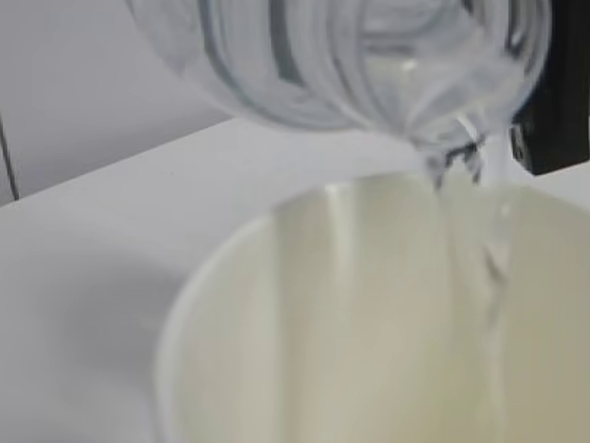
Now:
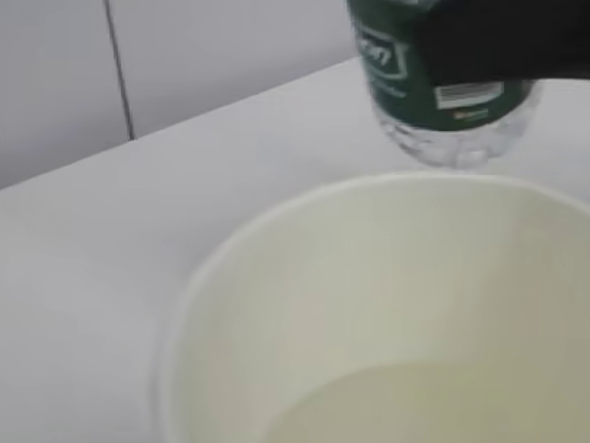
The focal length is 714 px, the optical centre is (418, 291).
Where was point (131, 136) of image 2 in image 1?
[16, 196]
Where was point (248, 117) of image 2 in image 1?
[141, 173]
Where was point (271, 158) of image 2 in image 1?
[161, 215]
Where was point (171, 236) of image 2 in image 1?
[40, 305]
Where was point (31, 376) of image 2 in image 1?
out of view
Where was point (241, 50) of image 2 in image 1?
[134, 105]
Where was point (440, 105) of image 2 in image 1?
moved
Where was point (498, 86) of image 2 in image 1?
moved
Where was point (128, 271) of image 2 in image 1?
out of view
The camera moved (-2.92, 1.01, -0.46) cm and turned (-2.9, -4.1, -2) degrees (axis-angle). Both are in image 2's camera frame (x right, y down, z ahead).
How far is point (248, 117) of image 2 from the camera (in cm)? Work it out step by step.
Same point in image 1: (141, 173)
Lens distortion: small
With the camera's turn undone = (141, 173) rotated by (2.9, 4.1, 2) degrees = (201, 130)
Disparity in x = 201 - 248 = -47 px
Pixels from centre = 201 - 418 = -217 px
Depth = (focal length * move right - pixels from centre * move ahead) / disparity = (714 * (-2.92) - (-217) * (-0.46)) / (-47) = (-2084.88 - 99.82) / (-47) = -2184.7 / (-47) = 46.5 cm
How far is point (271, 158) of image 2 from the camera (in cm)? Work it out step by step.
Same point in image 1: (161, 215)
Lens distortion: small
With the camera's turn undone = (161, 215) rotated by (2.9, 4.1, 2) degrees = (219, 172)
Disparity in x = 219 - 271 = -52 px
Pixels from centre = 219 - 418 = -199 px
Depth = (focal length * move right - pixels from centre * move ahead) / disparity = (714 * (-2.92) - (-199) * (-0.46)) / (-52) = (-2084.88 - 91.54) / (-52) = -2176.42 / (-52) = 41.9 cm
